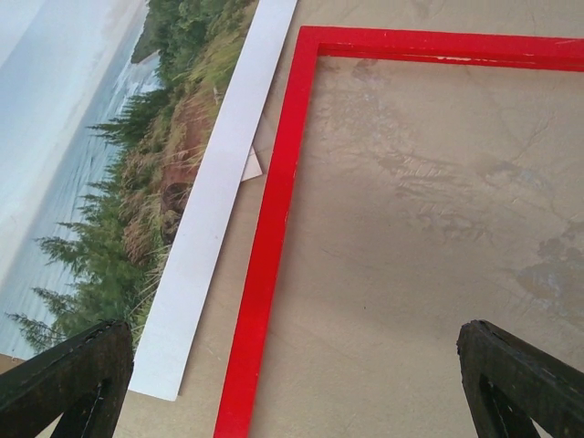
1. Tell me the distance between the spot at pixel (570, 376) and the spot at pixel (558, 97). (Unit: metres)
roughly 0.31 metres
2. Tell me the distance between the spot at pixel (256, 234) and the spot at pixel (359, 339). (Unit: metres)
roughly 0.10 metres
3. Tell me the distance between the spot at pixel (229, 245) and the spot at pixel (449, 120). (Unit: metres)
roughly 0.21 metres
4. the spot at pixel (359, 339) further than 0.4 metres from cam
no
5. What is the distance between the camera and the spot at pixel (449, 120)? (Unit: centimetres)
roughly 29 centimetres
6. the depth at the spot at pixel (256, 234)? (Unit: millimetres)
roughly 255 millimetres
